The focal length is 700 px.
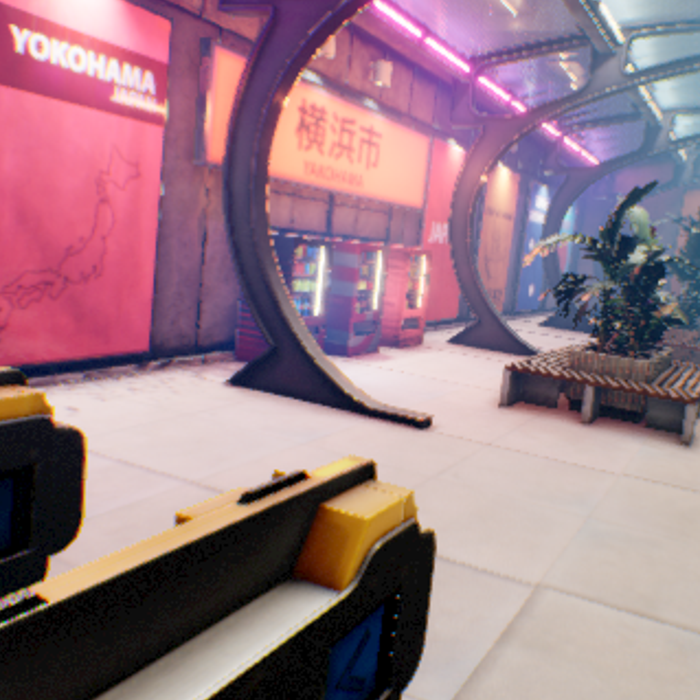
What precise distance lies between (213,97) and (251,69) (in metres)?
1.03

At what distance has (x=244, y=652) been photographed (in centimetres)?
185

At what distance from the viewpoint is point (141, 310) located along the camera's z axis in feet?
32.4

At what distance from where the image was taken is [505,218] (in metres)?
20.7

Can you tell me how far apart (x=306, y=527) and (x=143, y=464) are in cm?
458

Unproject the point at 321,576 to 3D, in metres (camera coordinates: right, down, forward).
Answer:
(-0.07, 0.69, 2.22)

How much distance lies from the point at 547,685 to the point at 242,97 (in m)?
8.00

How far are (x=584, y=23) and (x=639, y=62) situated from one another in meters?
18.4

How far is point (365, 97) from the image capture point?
13.6m

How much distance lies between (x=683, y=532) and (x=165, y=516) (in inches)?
165

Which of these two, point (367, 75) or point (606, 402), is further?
point (367, 75)

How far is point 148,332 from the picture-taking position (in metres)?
10.1

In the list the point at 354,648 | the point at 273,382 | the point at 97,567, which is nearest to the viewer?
the point at 97,567

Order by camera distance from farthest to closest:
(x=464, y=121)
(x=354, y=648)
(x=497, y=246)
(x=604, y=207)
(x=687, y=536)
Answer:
1. (x=604, y=207)
2. (x=497, y=246)
3. (x=464, y=121)
4. (x=687, y=536)
5. (x=354, y=648)

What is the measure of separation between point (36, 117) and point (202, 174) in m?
2.64

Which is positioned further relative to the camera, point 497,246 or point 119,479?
point 497,246

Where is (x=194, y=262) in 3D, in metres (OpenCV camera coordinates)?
(-2.15, -1.28, 10.72)

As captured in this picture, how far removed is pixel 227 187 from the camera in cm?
954

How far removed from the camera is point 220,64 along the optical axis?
10.0 metres

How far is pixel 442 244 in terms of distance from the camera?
1724cm

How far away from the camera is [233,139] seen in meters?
9.49

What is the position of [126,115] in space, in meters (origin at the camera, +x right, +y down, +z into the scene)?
(-2.63, -2.88, 9.14)

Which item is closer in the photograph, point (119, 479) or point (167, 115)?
point (119, 479)
